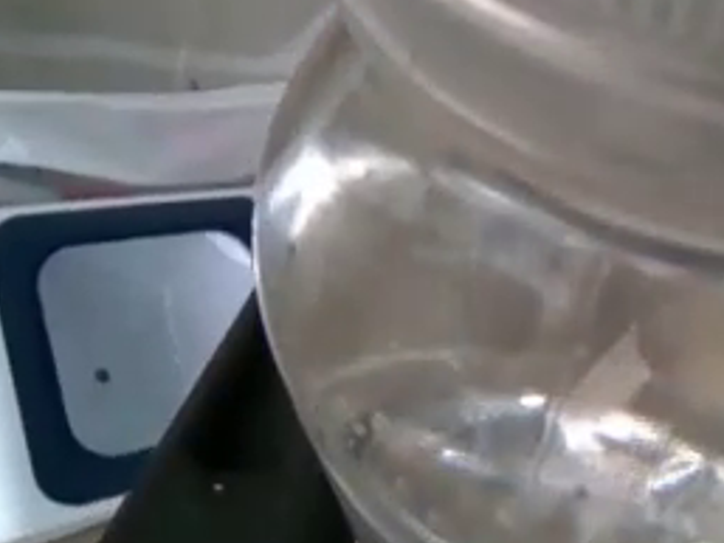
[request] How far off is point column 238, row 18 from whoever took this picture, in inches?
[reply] 16.7 in
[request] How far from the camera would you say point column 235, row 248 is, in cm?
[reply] 30.7 cm
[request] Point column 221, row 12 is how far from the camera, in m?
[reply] 0.420 m
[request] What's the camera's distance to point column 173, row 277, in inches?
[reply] 11.6 in
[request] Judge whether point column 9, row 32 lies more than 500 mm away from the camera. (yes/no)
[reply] no
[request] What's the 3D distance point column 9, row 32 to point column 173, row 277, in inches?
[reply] 5.3 in
